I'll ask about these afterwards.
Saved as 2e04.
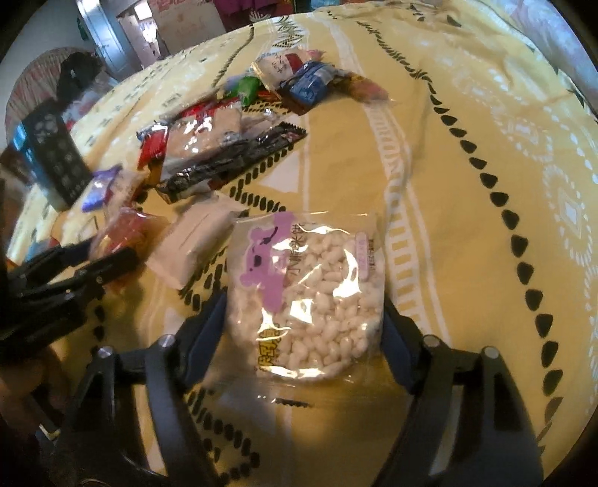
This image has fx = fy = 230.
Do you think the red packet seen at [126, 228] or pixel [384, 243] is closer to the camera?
pixel [384, 243]

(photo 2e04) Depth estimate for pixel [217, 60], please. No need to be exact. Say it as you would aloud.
four hundred six millimetres

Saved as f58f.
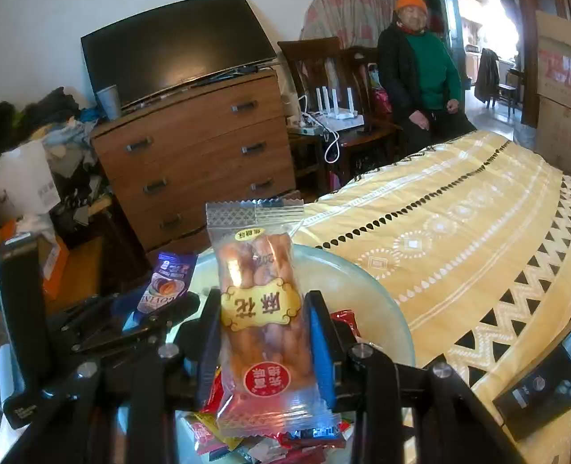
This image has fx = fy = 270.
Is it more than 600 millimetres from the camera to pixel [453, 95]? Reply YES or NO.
YES

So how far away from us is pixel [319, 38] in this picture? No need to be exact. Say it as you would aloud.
one thousand three hundred fifty-three millimetres

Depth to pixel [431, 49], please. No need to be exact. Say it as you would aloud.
one thousand one hundred three millimetres

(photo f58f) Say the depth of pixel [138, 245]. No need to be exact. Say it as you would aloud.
one thousand one hundred seventeen millimetres

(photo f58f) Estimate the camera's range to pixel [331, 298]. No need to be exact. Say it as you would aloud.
three hundred sixty-eight millimetres

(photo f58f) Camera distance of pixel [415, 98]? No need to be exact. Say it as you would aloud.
one thousand two hundred twenty-nine millimetres

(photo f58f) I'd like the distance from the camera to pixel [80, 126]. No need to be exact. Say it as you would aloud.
eight hundred sixty-seven millimetres

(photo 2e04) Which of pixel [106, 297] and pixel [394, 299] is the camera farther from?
pixel [106, 297]

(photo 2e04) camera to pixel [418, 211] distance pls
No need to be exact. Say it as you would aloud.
one hundred twenty-four millimetres

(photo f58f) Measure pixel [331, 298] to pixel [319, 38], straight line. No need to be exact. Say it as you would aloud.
one thousand six hundred fourteen millimetres

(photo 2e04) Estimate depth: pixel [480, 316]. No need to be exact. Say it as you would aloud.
eighty-six millimetres

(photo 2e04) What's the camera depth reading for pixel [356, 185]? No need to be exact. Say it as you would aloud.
one hundred forty-four millimetres

